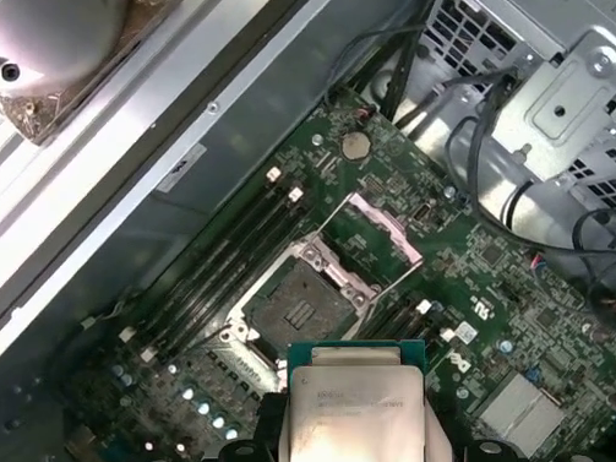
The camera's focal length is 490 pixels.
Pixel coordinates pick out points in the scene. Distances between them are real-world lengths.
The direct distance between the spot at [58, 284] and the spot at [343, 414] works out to 13 centimetres.
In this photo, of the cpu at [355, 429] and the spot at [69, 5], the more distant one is the spot at [69, 5].
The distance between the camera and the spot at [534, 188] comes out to 35 centimetres.
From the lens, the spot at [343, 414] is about 15 centimetres away.
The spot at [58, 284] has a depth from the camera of 20 centimetres.
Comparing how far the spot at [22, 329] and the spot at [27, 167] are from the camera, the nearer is the spot at [22, 329].
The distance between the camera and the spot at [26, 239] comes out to 38 centimetres.
